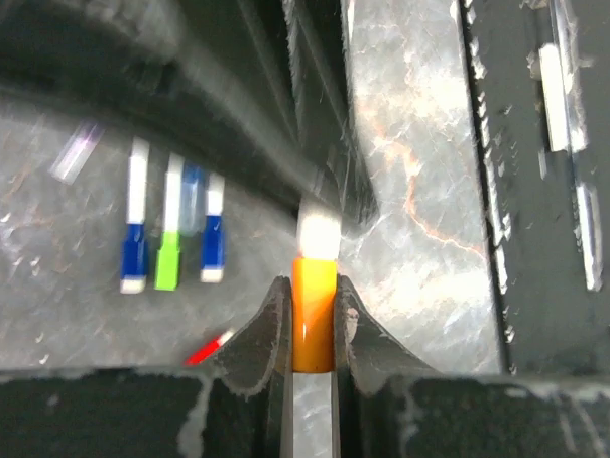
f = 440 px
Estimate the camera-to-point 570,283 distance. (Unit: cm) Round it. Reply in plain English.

The camera is separated from point 570,283 by 29 cm.

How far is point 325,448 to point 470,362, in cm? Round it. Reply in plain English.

The actual distance between point 325,448 and point 470,362 is close to 11 cm.

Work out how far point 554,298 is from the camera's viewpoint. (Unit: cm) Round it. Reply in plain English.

In this image, the depth of point 554,298 is roughly 29 cm.

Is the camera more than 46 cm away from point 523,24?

no

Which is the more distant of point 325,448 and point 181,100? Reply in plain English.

Comparing point 181,100 and point 325,448, the more distant object is point 325,448.

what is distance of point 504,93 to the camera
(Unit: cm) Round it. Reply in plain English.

Measured from the camera, point 504,93 is 29 cm away.

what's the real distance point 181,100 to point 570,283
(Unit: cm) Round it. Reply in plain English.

Measured point to point, point 181,100 and point 570,283 are 30 cm apart.

